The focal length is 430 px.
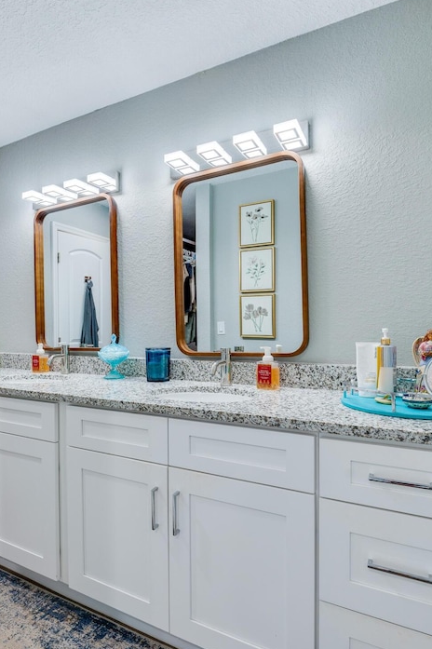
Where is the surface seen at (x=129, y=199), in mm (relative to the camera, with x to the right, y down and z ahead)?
(-476, -683, 2322)

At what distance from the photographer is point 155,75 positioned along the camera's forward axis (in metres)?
2.13

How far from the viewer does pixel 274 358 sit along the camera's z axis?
6.29 feet

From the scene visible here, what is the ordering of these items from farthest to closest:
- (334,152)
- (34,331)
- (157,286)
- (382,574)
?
(34,331)
(157,286)
(334,152)
(382,574)

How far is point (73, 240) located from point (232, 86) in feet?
4.03

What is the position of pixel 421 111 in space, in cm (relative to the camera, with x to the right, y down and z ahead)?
(78, -81, 169)

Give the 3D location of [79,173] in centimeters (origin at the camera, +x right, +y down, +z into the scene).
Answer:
(-81, -90, 250)

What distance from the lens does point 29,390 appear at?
5.72 feet

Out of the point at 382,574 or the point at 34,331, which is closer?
the point at 382,574

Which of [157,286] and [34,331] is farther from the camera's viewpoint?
[34,331]

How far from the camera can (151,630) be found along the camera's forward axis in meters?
1.52

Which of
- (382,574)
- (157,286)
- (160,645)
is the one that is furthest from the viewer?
(157,286)

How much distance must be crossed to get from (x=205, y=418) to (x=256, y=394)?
433 millimetres

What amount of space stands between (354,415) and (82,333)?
169 centimetres

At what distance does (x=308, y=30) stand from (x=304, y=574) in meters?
2.07

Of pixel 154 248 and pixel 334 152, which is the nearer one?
pixel 334 152

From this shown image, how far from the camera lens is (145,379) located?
2.14 m

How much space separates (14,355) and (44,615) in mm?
1586

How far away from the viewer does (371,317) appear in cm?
176

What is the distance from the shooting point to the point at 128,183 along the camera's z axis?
233 cm

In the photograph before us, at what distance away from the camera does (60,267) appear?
2556 mm

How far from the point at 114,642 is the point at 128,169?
216 centimetres

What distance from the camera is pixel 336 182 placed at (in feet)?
6.00
